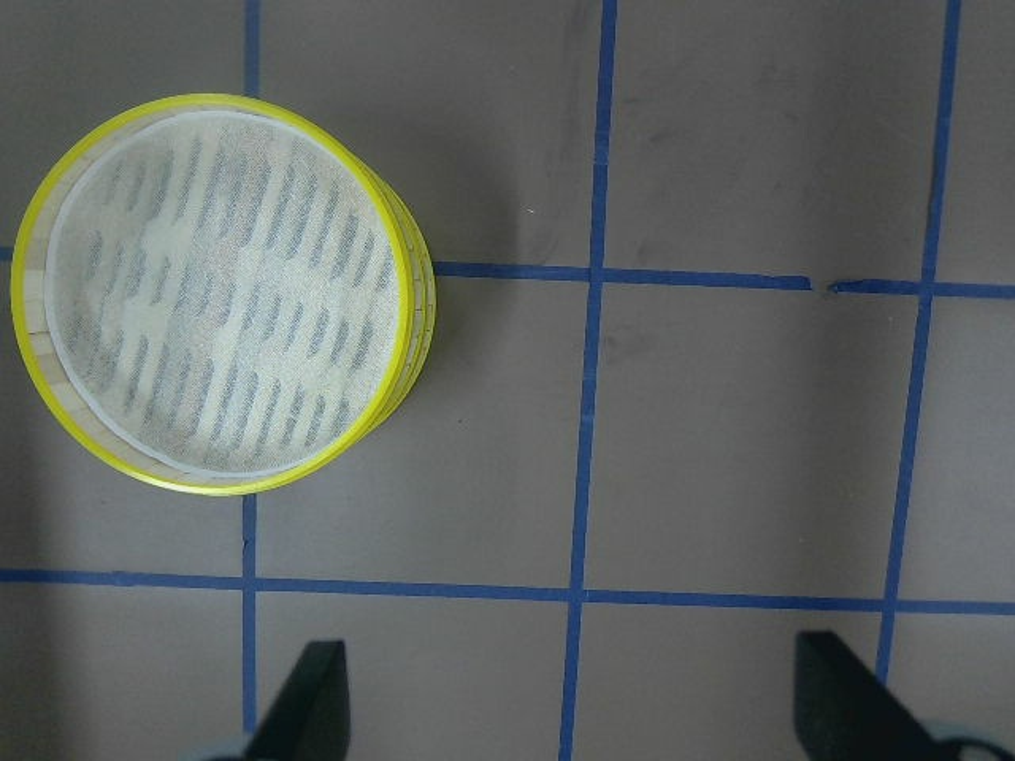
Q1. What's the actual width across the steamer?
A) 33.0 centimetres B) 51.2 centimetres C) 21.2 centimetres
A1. C

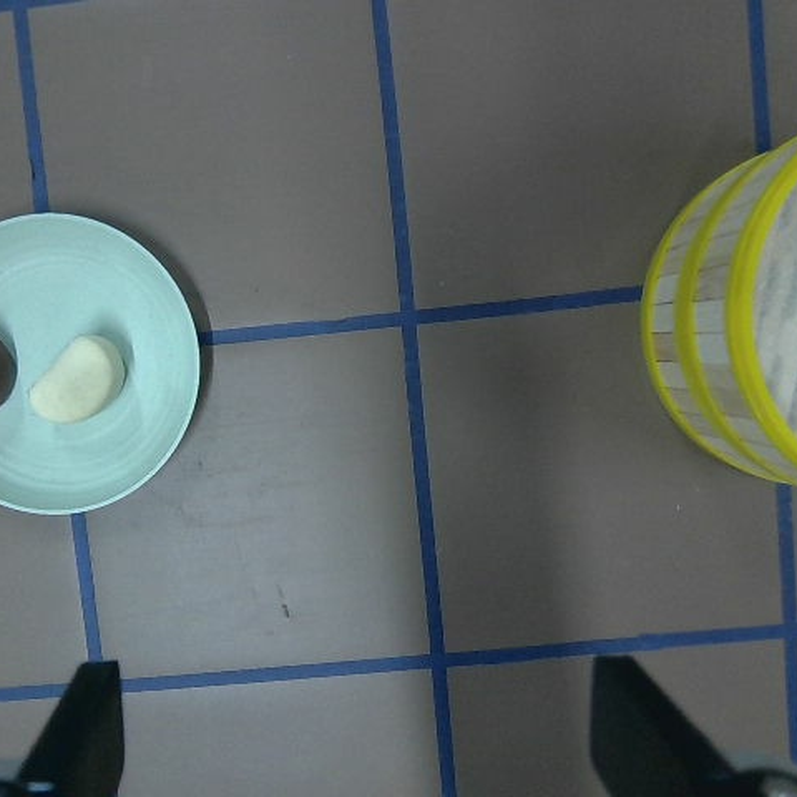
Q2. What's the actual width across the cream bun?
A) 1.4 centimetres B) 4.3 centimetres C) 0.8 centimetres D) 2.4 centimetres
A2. B

